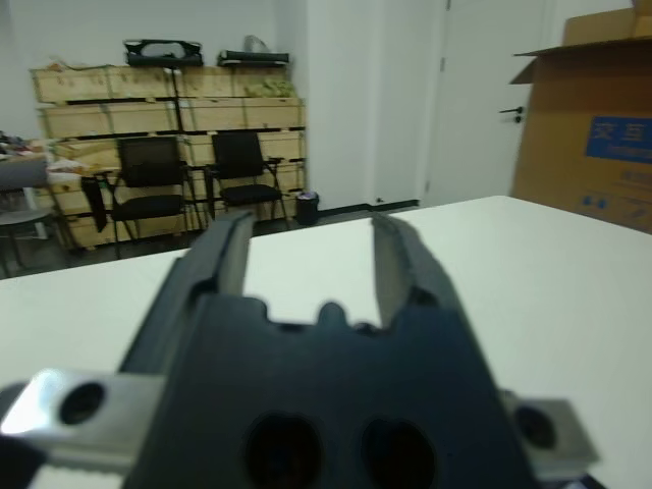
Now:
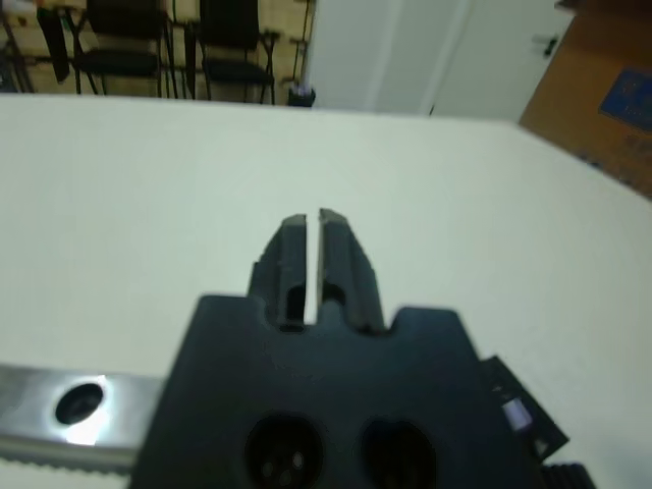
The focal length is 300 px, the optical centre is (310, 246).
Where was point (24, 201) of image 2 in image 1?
[104, 363]
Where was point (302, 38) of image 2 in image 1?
[299, 156]
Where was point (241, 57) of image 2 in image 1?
[251, 182]
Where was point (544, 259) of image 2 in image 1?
[578, 326]
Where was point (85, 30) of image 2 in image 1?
[119, 186]
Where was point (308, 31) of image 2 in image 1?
[303, 150]
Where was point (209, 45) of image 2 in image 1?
[224, 179]
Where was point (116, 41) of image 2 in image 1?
[146, 190]
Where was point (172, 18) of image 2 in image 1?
[192, 165]
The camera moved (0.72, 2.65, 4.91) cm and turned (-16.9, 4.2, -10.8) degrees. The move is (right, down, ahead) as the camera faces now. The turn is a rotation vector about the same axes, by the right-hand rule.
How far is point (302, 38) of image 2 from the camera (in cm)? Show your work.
Match in image 1: (299, 156)
Lens distortion: small
Corrected for the turn = (299, 156) rotated by (16.9, -4.2, 10.8) degrees = (303, 44)
Parallax in y = 44 - 38 = 6 px, too small to triangulate
Estimated depth ≈ 277.2 cm
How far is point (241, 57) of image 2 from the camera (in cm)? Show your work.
Match in image 1: (251, 182)
Lens distortion: small
Corrected for the turn = (251, 182) rotated by (16.9, -4.2, 10.8) degrees = (243, 64)
Parallax in y = 64 - 57 = 7 px, too small to triangulate
Estimated depth ≈ 253.4 cm
